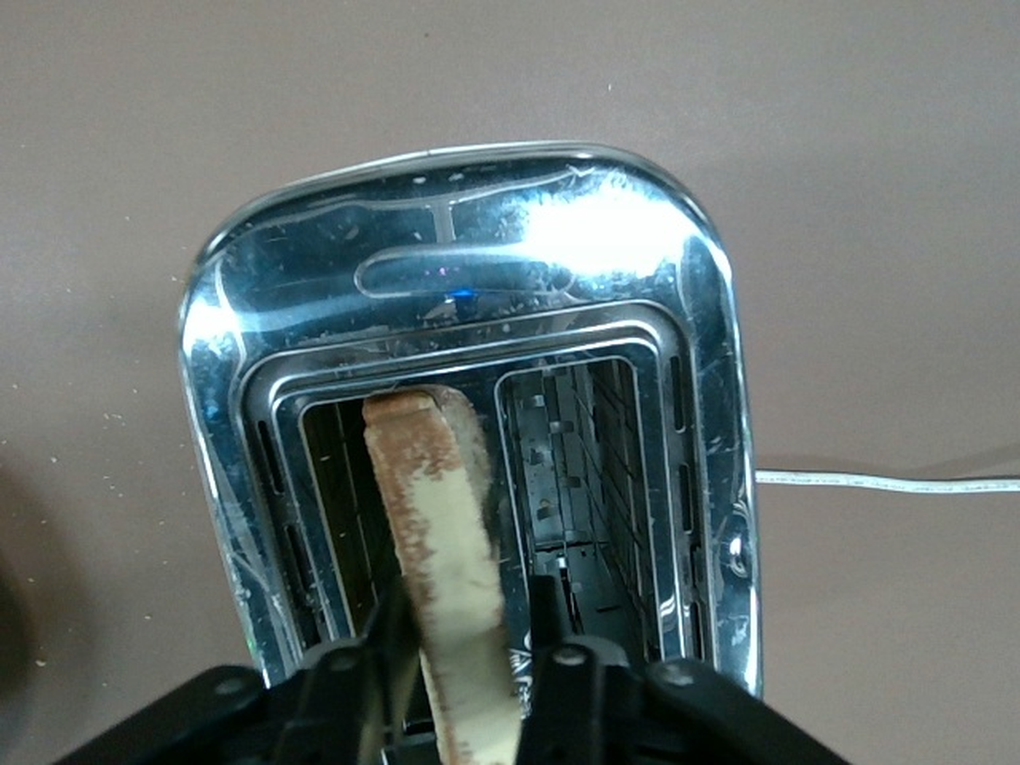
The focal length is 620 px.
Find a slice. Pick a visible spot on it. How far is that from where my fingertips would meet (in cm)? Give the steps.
Where the fingertips would meet: pixel (473, 609), depth ≈ 16.4 cm
Slice: pixel (435, 510), depth ≈ 13.7 cm
Forward = object depth - fingertip depth = 13.7 - 16.4 = -2.7 cm
Right of the fingertips ≈ -0.7 cm
Down from the fingertips ≈ -3.2 cm
Distance = sqrt(forward^2 + right^2 + down^2) = sqrt((-2.7)^2 + (-0.7)^2 + (-3.2)^2) = 4.2 cm
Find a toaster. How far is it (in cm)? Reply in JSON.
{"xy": [461, 238], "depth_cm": 15.0}
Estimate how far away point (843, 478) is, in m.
0.369
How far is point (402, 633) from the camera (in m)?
0.137
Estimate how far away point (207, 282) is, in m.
0.150
